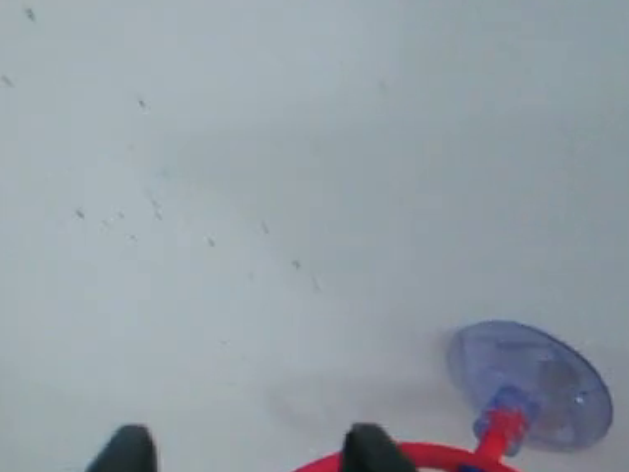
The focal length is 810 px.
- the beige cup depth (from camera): No beige cup in this image
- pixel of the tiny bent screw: Not in this picture
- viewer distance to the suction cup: 20.3 centimetres
